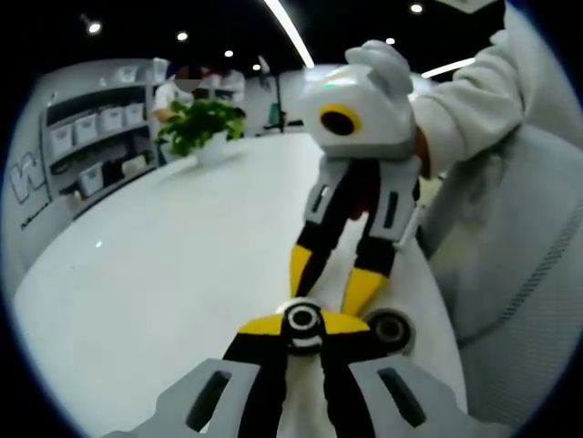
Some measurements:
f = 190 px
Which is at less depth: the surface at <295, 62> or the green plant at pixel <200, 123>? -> the green plant at pixel <200, 123>
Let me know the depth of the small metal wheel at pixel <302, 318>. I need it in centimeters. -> 12.6 centimeters
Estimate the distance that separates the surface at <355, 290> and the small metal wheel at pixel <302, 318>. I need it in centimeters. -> 4.2 centimeters
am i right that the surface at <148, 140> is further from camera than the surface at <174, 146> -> yes
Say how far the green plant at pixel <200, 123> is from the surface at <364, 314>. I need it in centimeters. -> 74.7 centimeters
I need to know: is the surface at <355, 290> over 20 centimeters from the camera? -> no
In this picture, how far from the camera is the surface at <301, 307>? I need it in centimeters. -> 12.9 centimeters
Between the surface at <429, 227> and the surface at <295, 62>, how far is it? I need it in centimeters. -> 557.0 centimeters
